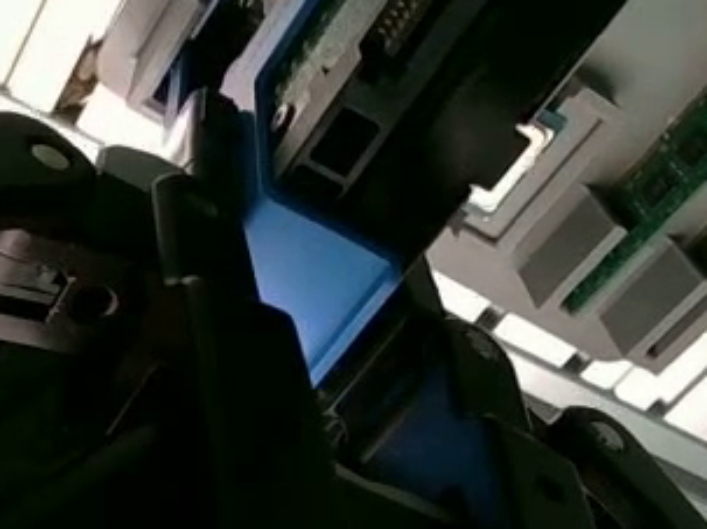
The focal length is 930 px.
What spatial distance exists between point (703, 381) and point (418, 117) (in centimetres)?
27.1

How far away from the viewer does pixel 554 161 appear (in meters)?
0.282

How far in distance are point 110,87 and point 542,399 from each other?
195mm

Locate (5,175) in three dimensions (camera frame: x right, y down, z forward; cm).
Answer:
(-3.9, -1.0, 9.8)

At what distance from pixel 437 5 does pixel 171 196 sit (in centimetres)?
4.1

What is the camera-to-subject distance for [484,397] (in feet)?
0.383

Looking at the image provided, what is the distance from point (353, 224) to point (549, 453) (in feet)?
0.132

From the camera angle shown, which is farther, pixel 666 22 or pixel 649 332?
pixel 649 332

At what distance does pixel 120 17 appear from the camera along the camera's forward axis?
0.254 meters

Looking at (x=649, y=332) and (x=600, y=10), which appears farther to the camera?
(x=649, y=332)

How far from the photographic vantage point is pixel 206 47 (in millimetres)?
208

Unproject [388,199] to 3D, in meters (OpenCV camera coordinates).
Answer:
(0.004, -0.009, 0.125)

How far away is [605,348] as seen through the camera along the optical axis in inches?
13.07

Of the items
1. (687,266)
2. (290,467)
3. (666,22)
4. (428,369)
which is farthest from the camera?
(687,266)

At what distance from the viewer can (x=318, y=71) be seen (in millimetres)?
131

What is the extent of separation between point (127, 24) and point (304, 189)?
152 millimetres

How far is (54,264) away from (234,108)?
0.055m

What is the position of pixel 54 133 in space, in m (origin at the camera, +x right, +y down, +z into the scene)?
(-0.037, -0.016, 0.110)

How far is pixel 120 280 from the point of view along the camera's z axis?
109 mm

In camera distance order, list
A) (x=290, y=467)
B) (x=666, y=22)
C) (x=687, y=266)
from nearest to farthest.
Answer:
(x=290, y=467) < (x=666, y=22) < (x=687, y=266)

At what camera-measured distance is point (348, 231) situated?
126mm

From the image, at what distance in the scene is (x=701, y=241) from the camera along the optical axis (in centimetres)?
31.2
